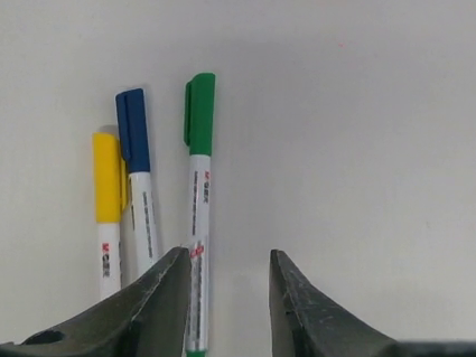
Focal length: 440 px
(1) Should a person facing the camera turn right to look at the blue-capped pen @ x=130, y=102?
A) no
B) yes
Solution: B)
(2) Scanning sideways across the image, starting from which edge, right or left, would the blue-capped pen @ x=130, y=102 turn up sooner?
A) left
B) right
Solution: A)
